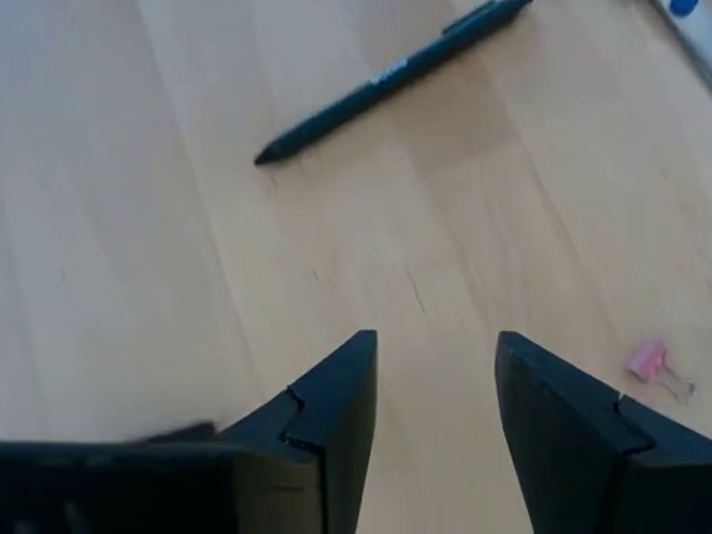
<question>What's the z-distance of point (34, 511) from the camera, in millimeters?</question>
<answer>37 mm.</answer>
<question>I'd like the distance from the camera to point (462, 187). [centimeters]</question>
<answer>20.7 cm.</answer>
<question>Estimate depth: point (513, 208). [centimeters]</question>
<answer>20.2 cm.</answer>
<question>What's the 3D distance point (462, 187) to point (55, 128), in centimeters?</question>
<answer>20.1 cm.</answer>
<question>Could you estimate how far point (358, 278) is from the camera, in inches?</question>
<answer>8.1 in.</answer>
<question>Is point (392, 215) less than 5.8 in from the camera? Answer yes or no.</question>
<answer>No.</answer>
